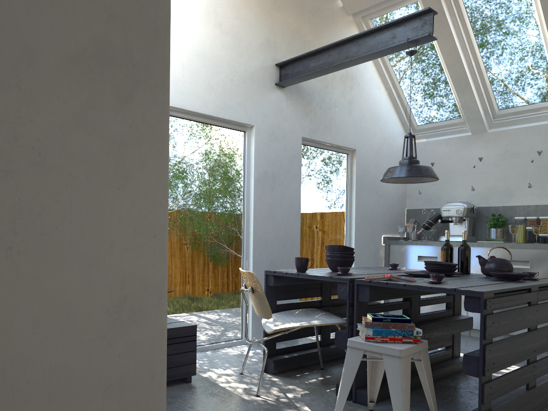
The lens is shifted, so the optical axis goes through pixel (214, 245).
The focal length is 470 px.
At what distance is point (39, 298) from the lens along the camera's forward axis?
149cm

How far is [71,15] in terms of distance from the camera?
1.54 meters

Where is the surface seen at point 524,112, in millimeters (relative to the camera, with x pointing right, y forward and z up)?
(3484, 5270, 1495)

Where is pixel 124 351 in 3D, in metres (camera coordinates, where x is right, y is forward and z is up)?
(-0.33, 1.69, -0.38)

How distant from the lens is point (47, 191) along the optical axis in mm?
1502

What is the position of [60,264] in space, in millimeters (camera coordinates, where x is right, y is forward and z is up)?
(-510, 1535, -61)

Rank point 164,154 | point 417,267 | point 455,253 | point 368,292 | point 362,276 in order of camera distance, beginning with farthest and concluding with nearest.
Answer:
1. point 417,267
2. point 455,253
3. point 362,276
4. point 368,292
5. point 164,154

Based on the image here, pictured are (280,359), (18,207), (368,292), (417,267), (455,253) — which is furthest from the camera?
(417,267)

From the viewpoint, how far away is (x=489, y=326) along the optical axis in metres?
2.41

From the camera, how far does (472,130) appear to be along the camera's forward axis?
5638 millimetres

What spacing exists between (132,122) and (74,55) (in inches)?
11.1

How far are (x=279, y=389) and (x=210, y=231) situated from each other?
1642 mm

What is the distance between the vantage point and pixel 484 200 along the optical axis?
219 inches

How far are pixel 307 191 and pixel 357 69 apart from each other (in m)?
1.70

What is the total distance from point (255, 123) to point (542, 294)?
2735mm

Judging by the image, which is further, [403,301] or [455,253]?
[455,253]

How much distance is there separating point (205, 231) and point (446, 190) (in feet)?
11.4

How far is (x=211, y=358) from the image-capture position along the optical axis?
4.01 m

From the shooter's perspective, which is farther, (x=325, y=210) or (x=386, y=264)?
(x=386, y=264)

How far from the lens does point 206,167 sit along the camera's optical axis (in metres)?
4.29

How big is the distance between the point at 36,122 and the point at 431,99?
18.5ft

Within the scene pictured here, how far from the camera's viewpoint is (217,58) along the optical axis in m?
4.22

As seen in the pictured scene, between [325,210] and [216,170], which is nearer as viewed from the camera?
[216,170]
